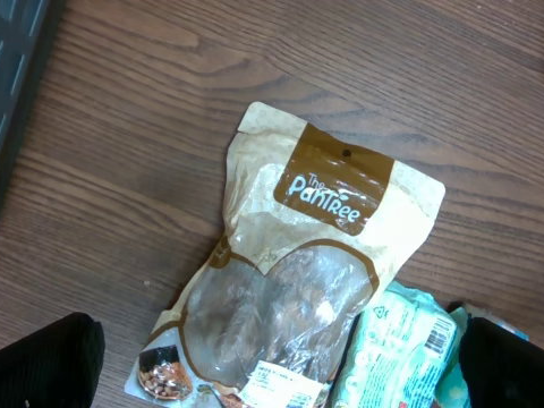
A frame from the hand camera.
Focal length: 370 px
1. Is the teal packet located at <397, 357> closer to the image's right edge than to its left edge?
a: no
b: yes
b
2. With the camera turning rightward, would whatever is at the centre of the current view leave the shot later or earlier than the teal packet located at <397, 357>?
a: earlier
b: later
a
